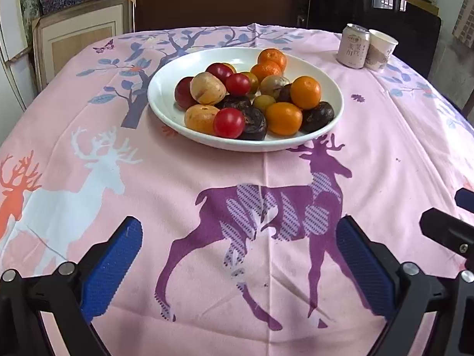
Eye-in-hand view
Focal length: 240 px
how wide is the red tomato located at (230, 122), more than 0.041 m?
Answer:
no
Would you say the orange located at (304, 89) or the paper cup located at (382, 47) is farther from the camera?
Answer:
For the orange located at (304, 89) versus the paper cup located at (382, 47), the deeper object is the paper cup.
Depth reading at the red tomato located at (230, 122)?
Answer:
In camera coordinates, the red tomato located at (230, 122) has a depth of 0.216 m.
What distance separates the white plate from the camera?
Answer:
In camera coordinates, the white plate has a depth of 0.296 m.
